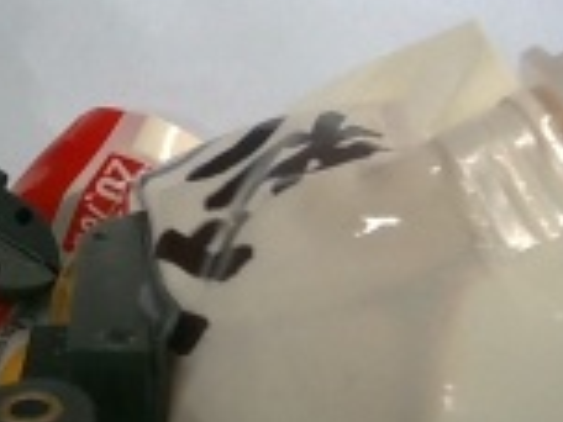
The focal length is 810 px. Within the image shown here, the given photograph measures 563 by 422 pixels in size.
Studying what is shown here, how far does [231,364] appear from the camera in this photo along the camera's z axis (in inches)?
3.00

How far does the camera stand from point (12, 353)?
0.143m

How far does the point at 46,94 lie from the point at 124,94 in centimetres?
2.2

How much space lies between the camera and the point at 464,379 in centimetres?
6.4

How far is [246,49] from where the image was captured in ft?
0.600

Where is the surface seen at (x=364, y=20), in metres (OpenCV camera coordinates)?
(0.017, -0.041, 0.179)

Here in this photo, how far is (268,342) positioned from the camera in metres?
0.075

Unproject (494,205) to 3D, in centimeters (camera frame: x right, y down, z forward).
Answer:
(1.7, 0.0, 7.0)

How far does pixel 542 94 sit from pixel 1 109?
0.151 meters

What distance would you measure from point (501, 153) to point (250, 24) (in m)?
0.123

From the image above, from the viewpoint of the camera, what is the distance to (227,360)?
77 mm

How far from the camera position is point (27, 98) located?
19.3cm

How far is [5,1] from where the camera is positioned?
21.2 centimetres

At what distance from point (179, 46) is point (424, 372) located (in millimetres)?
138

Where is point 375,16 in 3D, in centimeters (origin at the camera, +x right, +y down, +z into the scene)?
(1.9, -4.1, 17.8)

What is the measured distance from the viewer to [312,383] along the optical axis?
0.070 meters
